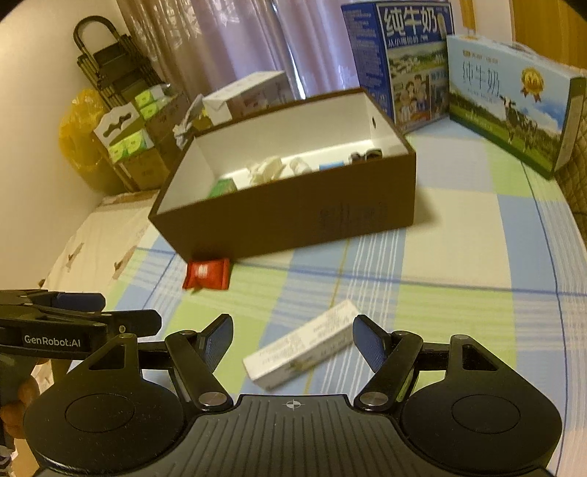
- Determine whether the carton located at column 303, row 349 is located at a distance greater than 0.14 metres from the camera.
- yes
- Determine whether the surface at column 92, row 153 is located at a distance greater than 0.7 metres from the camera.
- yes
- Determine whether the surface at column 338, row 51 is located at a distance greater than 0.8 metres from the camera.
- yes
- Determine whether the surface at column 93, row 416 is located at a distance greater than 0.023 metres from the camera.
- yes
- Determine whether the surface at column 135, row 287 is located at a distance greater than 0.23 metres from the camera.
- yes
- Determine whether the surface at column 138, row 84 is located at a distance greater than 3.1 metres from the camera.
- no
